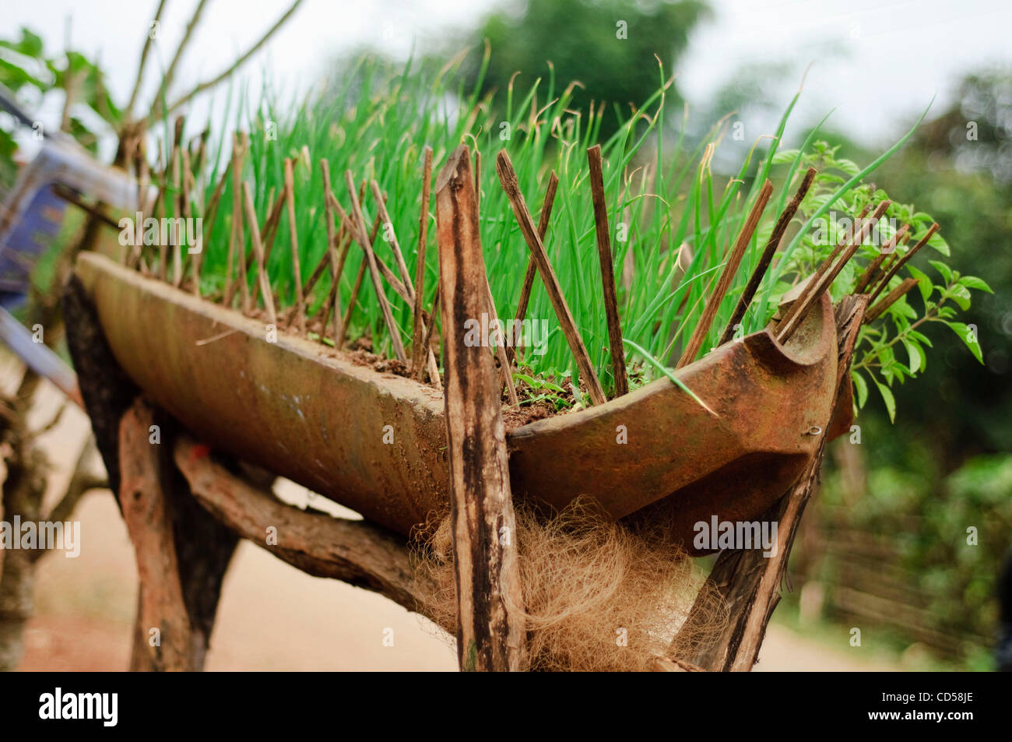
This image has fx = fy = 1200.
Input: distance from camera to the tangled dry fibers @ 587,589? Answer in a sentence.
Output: Looking through the camera, the tangled dry fibers @ 587,589 is about 140.6 centimetres away.
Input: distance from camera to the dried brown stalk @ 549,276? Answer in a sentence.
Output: Looking through the camera, the dried brown stalk @ 549,276 is about 139.4 centimetres away.
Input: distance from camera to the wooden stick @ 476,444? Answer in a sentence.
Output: Looking through the camera, the wooden stick @ 476,444 is about 136.6 centimetres away.
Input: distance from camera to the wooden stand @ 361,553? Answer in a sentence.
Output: Looking through the camera, the wooden stand @ 361,553 is about 188.1 centimetres away.
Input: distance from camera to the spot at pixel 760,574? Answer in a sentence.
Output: Looking through the camera, the spot at pixel 760,574 is about 146.1 centimetres away.
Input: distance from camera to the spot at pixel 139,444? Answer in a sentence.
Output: Looking through the camera, the spot at pixel 139,444 is about 252.0 centimetres away.
